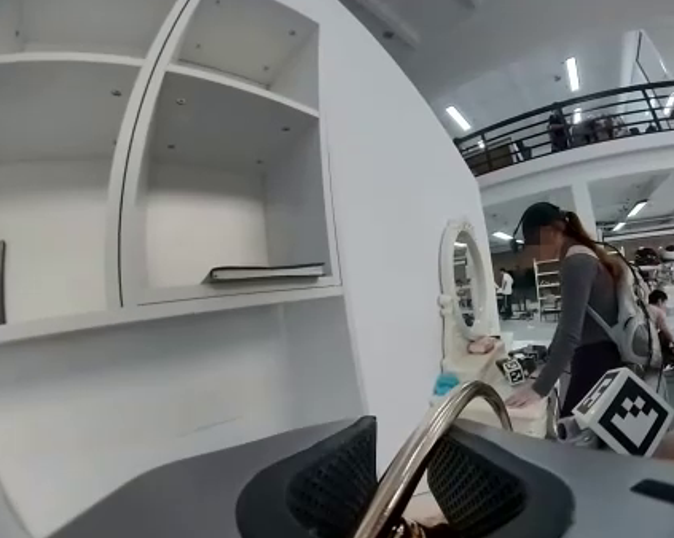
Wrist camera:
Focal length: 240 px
<question>So how far away from us is the spot at column 316, row 378 in this picture?
1: 87.7 centimeters
2: 162.6 centimeters
3: 47.3 centimeters
4: 301.4 centimeters</question>
<answer>3</answer>
<question>So how far away from us is the spot at column 481, row 323 in this picture?
1: 270.8 centimeters
2: 60.3 centimeters
3: 127.8 centimeters
4: 28.5 centimeters</question>
<answer>3</answer>
<question>So how far away from us is the spot at column 214, row 284 in this picture?
1: 45.2 centimeters
2: 17.3 centimeters
3: 27.9 centimeters</question>
<answer>3</answer>
